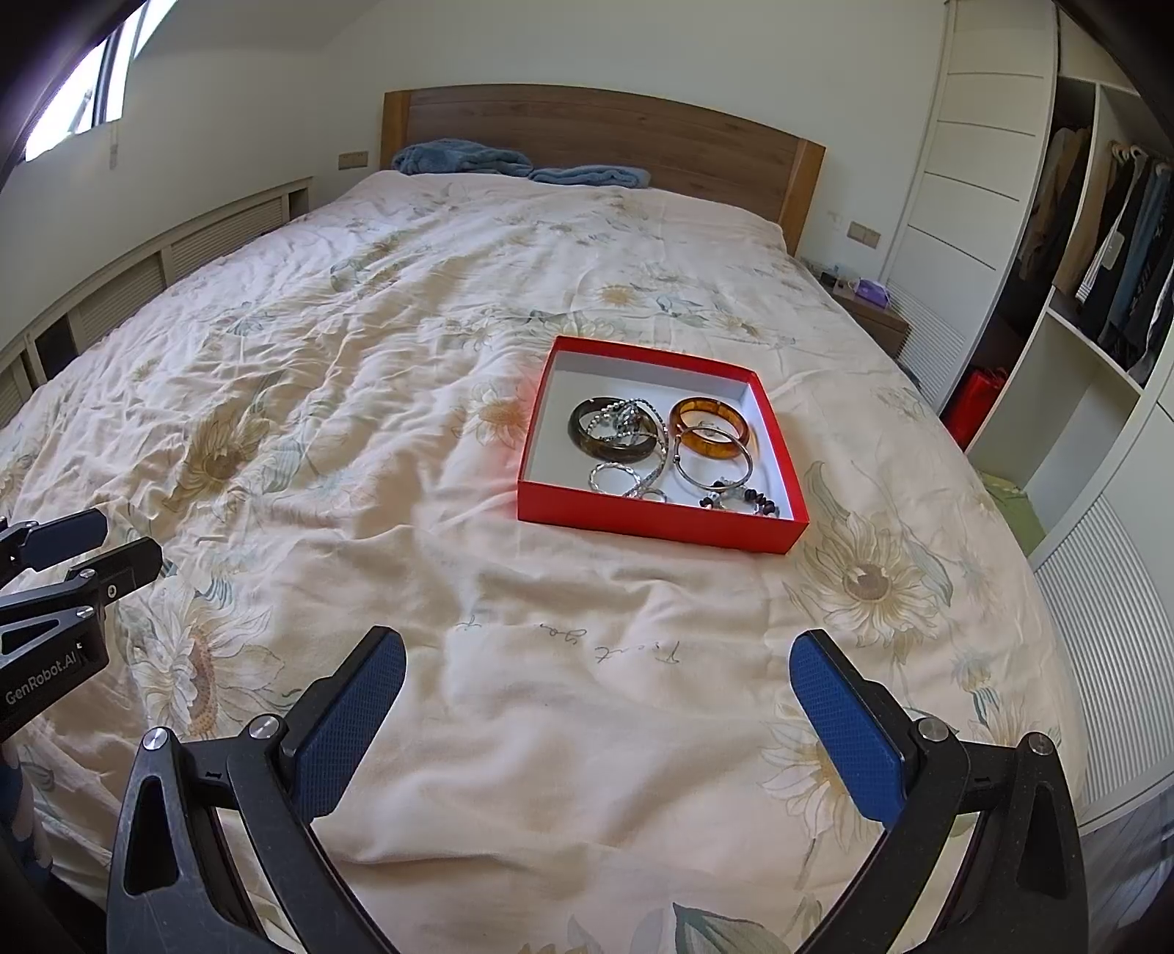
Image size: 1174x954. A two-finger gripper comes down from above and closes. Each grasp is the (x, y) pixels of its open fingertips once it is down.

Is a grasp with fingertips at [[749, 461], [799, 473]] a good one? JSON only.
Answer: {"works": true}

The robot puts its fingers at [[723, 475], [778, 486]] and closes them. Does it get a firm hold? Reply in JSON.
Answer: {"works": false, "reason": "finger_hits_object"}

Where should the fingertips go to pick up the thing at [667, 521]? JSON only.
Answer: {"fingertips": [[740, 442], [792, 449]]}

